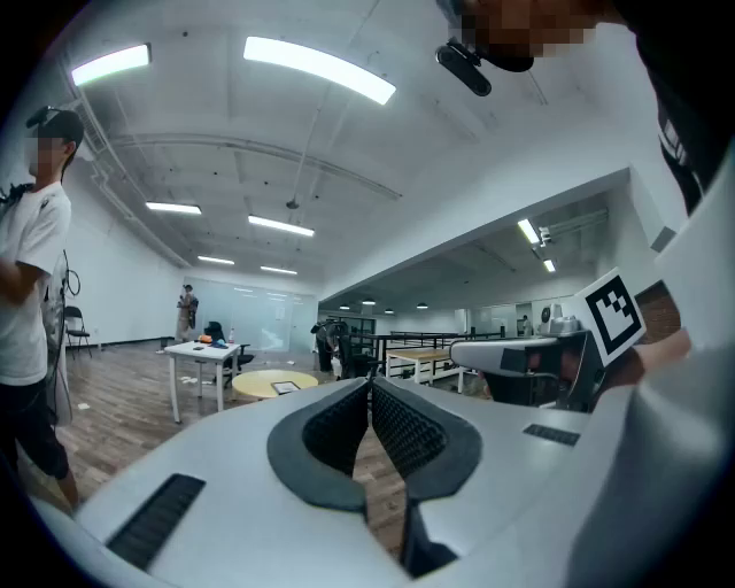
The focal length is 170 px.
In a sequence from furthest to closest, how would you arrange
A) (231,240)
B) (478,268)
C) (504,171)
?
(478,268) > (231,240) > (504,171)

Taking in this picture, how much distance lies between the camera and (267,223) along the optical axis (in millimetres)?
2738

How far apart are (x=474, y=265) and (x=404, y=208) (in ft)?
15.404

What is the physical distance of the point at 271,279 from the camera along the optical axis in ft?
20.712

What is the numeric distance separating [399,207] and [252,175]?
283.2 cm

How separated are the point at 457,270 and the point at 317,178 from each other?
5.773m

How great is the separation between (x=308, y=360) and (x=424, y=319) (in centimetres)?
484.6

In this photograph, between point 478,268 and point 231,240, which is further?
point 478,268

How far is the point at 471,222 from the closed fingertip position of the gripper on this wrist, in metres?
2.087

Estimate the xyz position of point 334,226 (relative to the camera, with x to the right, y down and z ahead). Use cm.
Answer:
(-95.7, -178.8, 441.6)

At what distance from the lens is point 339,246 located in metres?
5.565

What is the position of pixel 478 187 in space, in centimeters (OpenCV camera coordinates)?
(120.5, -118.9, 158.8)

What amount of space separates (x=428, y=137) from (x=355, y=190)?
1.671m

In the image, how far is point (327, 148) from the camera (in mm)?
2029

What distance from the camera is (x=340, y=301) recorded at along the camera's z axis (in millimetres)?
6881

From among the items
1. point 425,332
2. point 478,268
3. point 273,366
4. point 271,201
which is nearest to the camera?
point 271,201

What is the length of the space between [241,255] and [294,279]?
7.644 ft

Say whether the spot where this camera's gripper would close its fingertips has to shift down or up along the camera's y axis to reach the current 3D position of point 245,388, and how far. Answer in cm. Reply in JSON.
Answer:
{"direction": "down", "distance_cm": 53.4}

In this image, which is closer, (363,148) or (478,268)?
(363,148)

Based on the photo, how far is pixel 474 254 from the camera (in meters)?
5.044

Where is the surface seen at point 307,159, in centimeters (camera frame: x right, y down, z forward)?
(-91.2, -193.9, 205.0)

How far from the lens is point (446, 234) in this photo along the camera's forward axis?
77.28 inches

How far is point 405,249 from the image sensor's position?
8.547 ft

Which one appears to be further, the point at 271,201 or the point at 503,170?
the point at 271,201

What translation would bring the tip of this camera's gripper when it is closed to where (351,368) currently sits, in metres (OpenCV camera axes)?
(-0.231, 0.837, 1.862)

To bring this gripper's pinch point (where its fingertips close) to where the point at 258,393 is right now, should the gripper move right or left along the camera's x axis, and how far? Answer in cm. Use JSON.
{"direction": "left", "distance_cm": 66.4}

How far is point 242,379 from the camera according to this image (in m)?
0.994
